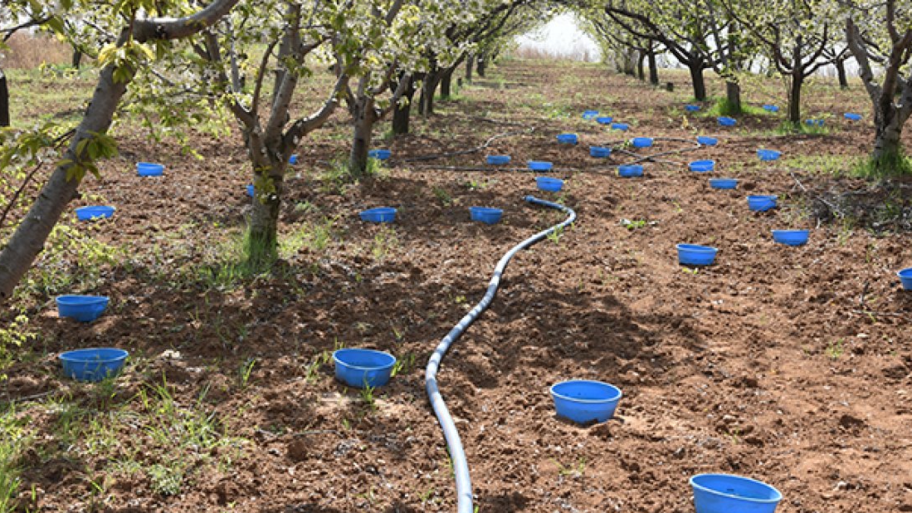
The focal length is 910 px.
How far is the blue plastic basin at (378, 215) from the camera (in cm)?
807.0
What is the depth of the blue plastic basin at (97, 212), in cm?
783.2
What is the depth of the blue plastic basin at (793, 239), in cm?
746.9
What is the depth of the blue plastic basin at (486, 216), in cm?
822.7
